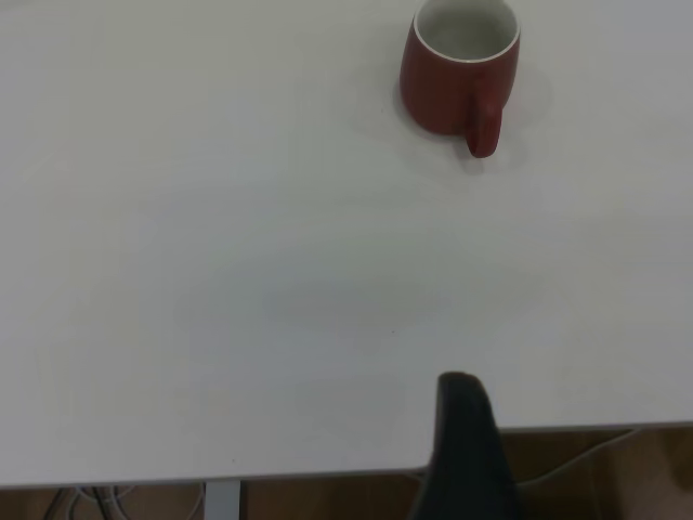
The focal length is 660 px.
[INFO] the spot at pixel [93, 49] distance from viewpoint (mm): 621
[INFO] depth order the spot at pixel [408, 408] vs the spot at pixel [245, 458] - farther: spot at pixel [245, 458]
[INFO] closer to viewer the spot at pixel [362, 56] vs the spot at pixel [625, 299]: spot at pixel [625, 299]
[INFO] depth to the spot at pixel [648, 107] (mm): 580
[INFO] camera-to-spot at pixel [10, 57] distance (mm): 619
